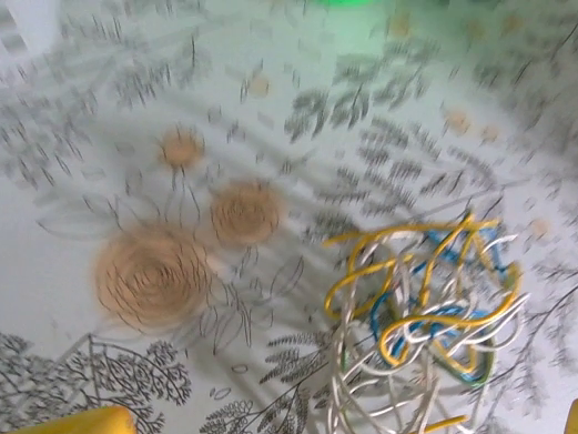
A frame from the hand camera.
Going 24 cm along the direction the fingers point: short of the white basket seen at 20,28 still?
no

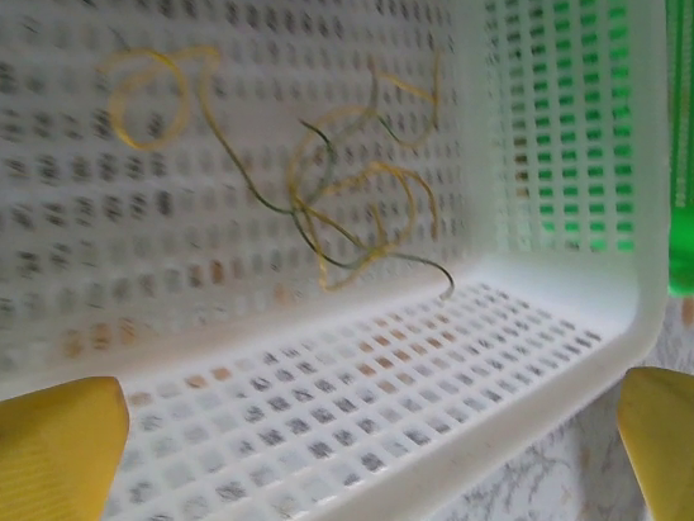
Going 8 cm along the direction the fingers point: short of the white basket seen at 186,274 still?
yes

